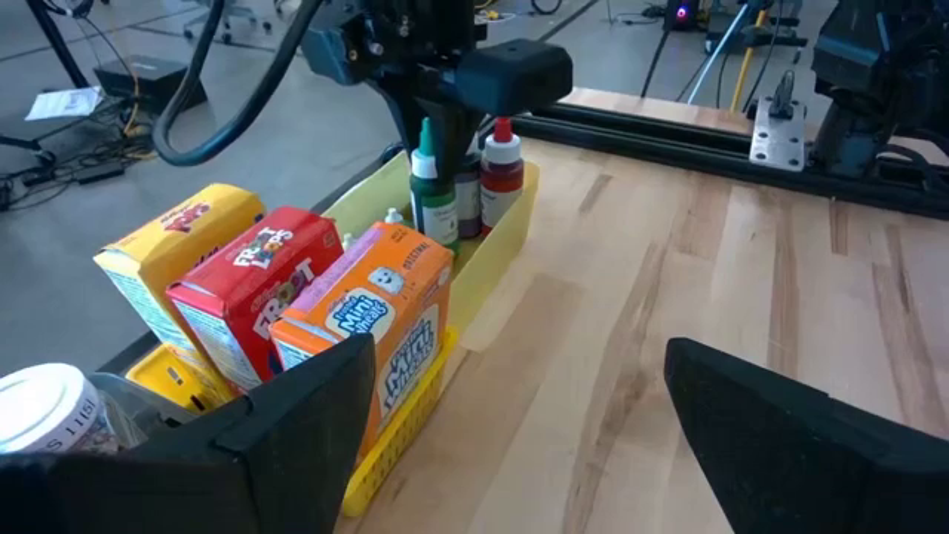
Question: Is the gripper lined up with the small green bottle @ [433, 192] to within 3 centimeters?
a) No b) Yes
Answer: a) No

Question: tool tip to the white cap @ [51, 407], distance please
a) 19.1 centimeters b) 26.8 centimeters
Answer: a) 19.1 centimeters

Question: Project the fingertip-to-small green bottle @ [433, 192] vector onto the approach axis: how long is it?
a) 25.6 centimeters b) 4.6 centimeters c) 8.1 centimeters d) 14.4 centimeters
Answer: a) 25.6 centimeters

